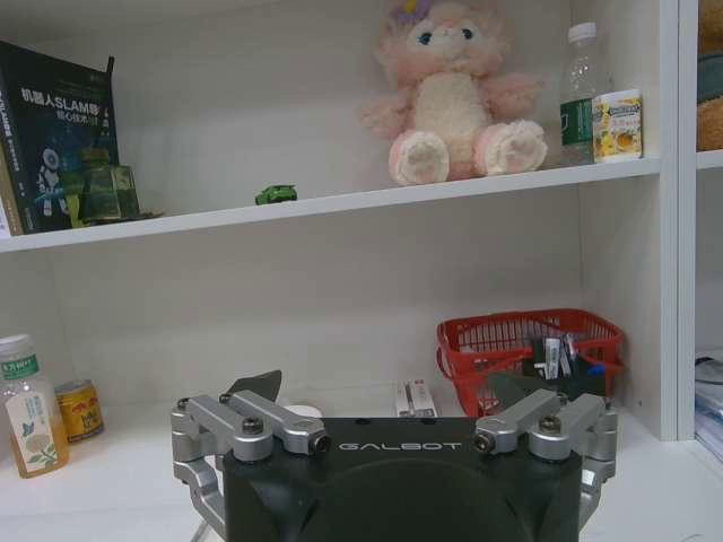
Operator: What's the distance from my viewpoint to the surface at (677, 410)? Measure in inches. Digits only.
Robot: 21.1
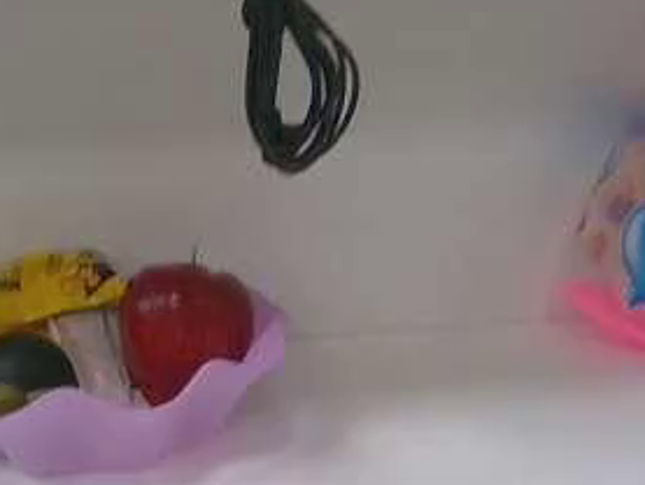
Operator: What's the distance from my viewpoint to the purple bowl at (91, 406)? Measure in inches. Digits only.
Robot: 15.4
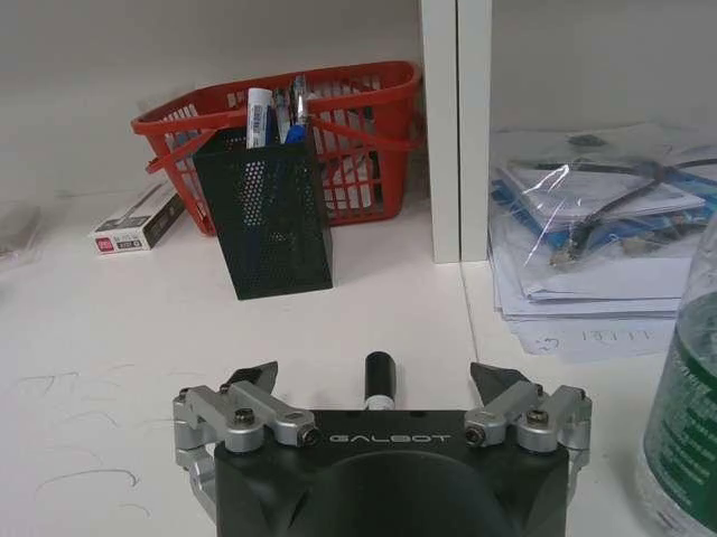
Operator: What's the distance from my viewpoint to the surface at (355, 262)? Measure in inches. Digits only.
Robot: 13.8
